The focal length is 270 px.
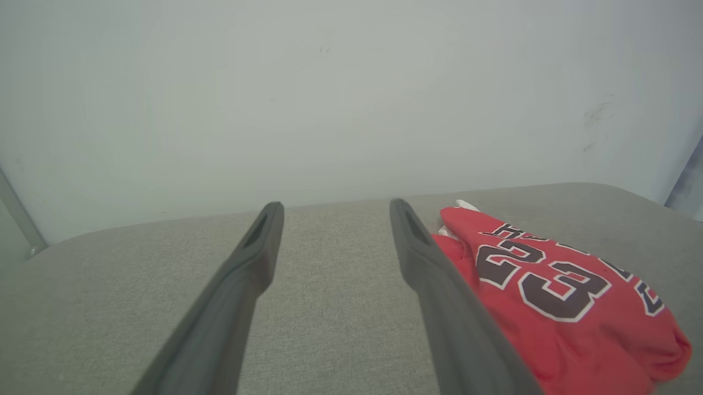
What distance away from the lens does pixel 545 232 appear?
1.233 feet

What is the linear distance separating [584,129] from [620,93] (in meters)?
0.134

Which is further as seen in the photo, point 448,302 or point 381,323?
point 381,323

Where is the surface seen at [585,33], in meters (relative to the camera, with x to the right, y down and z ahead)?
(0.555, -0.367, 0.597)

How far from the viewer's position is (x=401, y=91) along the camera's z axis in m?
0.574

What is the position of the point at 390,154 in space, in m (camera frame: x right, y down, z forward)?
(0.096, -0.081, 0.631)

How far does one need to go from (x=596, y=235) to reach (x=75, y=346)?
624 mm

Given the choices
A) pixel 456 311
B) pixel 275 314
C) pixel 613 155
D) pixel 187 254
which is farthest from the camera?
pixel 613 155

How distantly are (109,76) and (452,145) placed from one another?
713mm

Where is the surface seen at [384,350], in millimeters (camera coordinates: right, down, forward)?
(30, 138, 227)

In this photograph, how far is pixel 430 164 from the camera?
0.663 m

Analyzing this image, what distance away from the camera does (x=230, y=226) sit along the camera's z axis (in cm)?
41.6

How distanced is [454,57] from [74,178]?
2.701 feet

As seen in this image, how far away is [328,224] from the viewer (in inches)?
16.04

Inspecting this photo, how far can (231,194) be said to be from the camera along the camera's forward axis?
601 millimetres

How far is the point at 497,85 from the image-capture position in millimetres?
610

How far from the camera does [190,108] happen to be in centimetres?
51.2

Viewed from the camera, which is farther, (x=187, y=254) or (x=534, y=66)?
(x=534, y=66)

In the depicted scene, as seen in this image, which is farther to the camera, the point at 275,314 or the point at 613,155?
the point at 613,155

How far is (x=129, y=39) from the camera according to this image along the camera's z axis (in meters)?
0.446

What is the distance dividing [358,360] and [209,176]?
1.635 ft

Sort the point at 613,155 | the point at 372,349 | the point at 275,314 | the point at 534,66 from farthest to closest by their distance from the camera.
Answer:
the point at 613,155 > the point at 534,66 > the point at 275,314 > the point at 372,349

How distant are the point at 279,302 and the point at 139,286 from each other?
167mm
